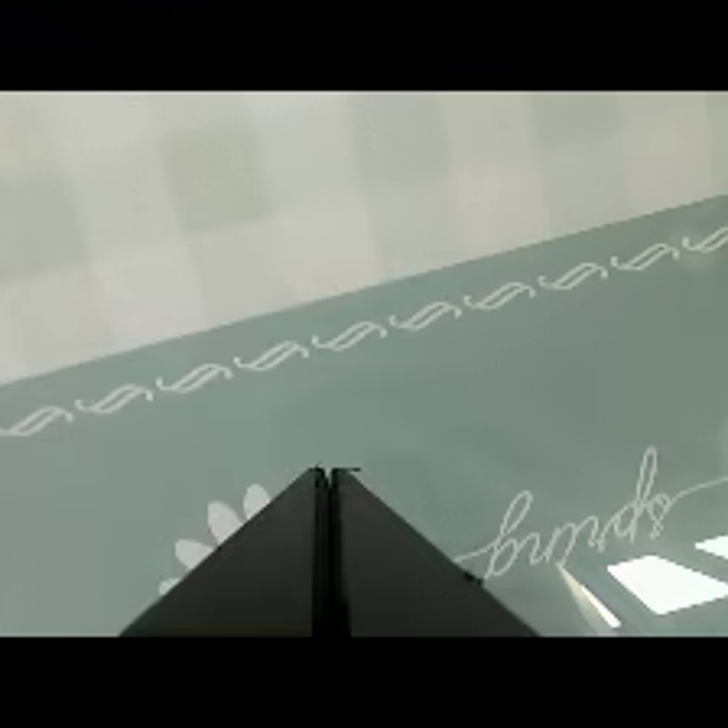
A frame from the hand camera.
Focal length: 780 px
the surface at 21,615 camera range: 35 centimeters
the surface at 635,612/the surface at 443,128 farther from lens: the surface at 635,612
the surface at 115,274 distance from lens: 33 centimeters
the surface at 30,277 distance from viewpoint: 32 centimeters
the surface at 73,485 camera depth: 34 centimeters
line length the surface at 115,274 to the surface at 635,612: 30 centimeters
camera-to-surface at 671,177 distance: 36 centimeters
